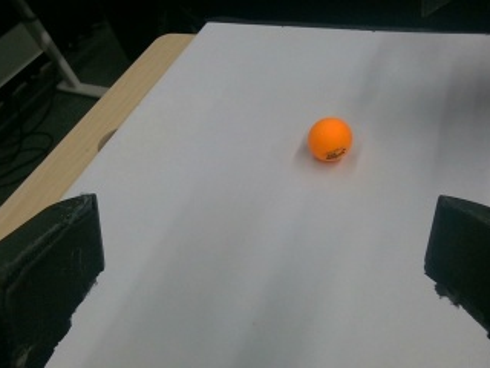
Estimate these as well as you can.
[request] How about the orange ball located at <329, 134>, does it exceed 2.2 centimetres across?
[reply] Yep
